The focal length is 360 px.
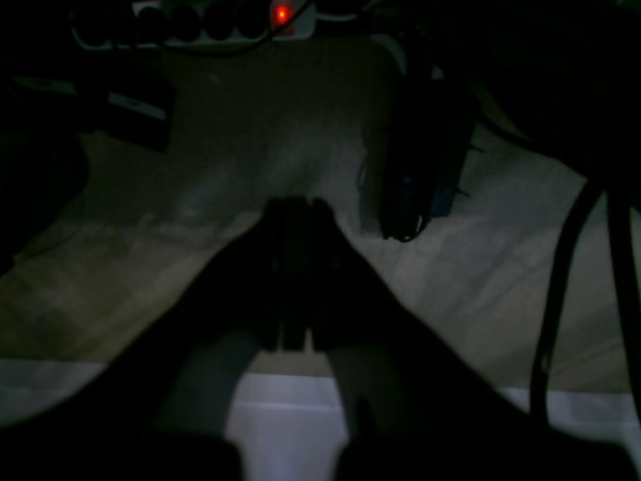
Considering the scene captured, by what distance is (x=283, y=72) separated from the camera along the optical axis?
575 millimetres

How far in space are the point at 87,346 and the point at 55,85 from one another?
0.76 meters

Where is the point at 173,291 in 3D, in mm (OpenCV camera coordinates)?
(-358, 124, 852)

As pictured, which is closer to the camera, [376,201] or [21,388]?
[376,201]

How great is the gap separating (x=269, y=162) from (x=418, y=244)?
344 millimetres

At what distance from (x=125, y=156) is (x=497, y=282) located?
2.632ft

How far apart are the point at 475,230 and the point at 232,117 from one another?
0.51m

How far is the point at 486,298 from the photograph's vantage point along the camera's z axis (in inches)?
32.93

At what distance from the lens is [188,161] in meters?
0.66

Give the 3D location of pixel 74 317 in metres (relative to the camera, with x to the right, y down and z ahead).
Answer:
(-0.659, 0.207, 0.914)

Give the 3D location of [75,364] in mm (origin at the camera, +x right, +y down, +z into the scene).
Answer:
(-754, 382, 1049)

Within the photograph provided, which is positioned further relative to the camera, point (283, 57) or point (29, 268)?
point (29, 268)

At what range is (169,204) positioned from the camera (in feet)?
2.35

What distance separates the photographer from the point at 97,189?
2.285 feet

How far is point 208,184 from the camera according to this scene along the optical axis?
0.69 meters

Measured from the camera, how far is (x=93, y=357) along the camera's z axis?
1.01m

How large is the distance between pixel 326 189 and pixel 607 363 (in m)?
0.85

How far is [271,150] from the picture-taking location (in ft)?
2.13

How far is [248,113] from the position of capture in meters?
0.61

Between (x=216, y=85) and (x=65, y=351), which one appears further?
(x=65, y=351)

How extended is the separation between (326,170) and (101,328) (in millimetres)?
759
